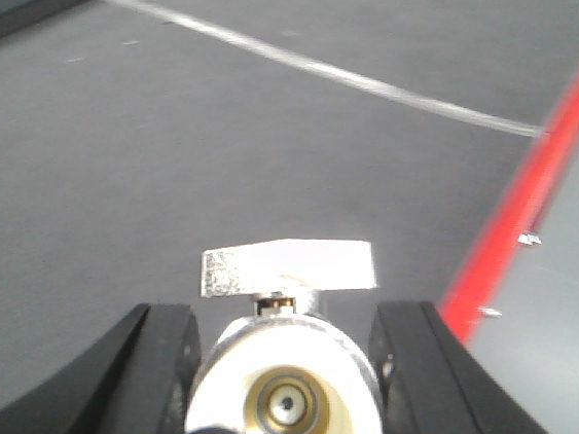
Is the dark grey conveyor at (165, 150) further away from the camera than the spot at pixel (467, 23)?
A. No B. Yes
A.
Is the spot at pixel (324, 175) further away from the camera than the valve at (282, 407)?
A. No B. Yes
B.
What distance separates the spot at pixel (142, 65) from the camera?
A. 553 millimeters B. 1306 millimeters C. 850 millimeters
C.
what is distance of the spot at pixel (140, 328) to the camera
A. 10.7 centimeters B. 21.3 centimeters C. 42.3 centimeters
A.
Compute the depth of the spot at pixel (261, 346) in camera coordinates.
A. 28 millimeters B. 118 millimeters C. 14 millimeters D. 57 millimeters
B.
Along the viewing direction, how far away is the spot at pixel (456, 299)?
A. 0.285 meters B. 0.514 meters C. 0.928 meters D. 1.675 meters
B.
